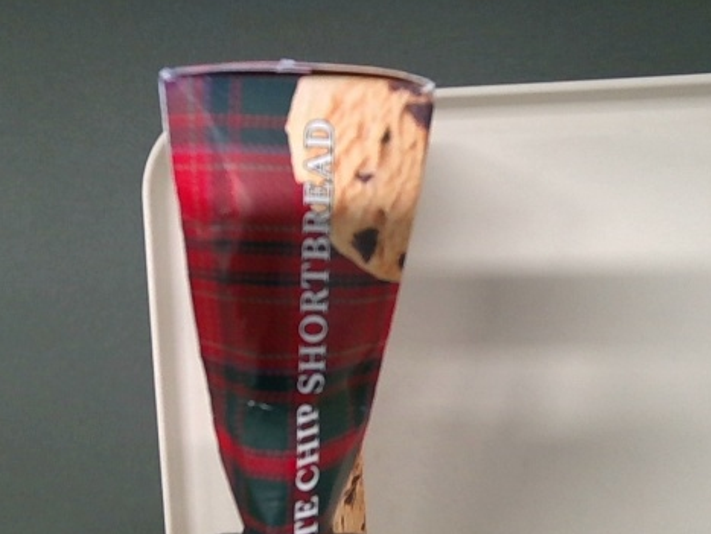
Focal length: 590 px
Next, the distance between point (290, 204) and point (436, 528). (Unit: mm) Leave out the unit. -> 204
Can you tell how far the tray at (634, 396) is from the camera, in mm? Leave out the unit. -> 229
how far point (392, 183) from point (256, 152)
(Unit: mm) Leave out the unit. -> 19
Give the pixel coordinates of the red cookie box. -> (291, 326)
